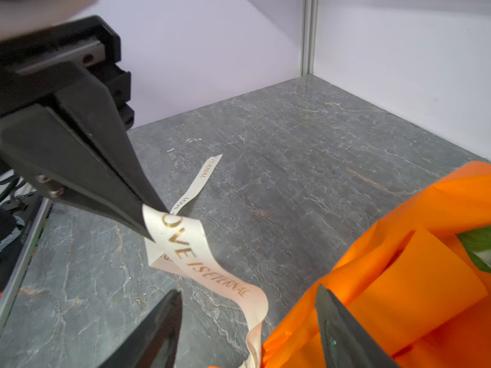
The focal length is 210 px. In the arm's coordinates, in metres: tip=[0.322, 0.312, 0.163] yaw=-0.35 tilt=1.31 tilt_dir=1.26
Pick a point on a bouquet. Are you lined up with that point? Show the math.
Bouquet: at (432, 293)
Going straight down, the gripper lands at: (263, 356)
Error right in the image ≈ 0.105 m
Error up in the image ≈ 0.013 m
Image right, in the arm's axes = (cos(yaw), sin(yaw)) = (cos(-0.35), sin(-0.35)) = (0.939, -0.343)
Image up, in the arm's axes = (-sin(yaw), cos(yaw)) = (0.343, 0.939)
Move = error right · image right + error up · image up = 0.105 · (0.939, -0.343) + 0.013 · (0.343, 0.939) = (0.103, -0.024) m
Goal = tip + move = (0.322, 0.312) + (0.103, -0.024) = (0.425, 0.288) m
Length of the move = √(0.103² + (-0.024)²) = 0.106 m
Lined up (within 0.02 m)? 0.106 ≥ 0.02, so no
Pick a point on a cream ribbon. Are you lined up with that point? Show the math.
Cream ribbon: at (204, 257)
Going straight down, the gripper lands at: (263, 356)
Error right in the image ≈ -0.019 m
Error up in the image ≈ 0.017 m
Image right, in the arm's axes = (cos(yaw), sin(yaw)) = (cos(-0.35), sin(-0.35)) = (0.939, -0.343)
Image up, in the arm's axes = (-sin(yaw), cos(yaw)) = (0.343, 0.939)
Move = error right · image right + error up · image up = -0.019 · (0.939, -0.343) + 0.017 · (0.343, 0.939) = (-0.012, 0.022) m
Goal = tip + move = (0.322, 0.312) + (-0.012, 0.022) = (0.310, 0.334) m
Length of the move = √((-0.012)² + 0.022²) = 0.025 m
Lined up (within 0.02 m)? 0.025 ≥ 0.02, so no
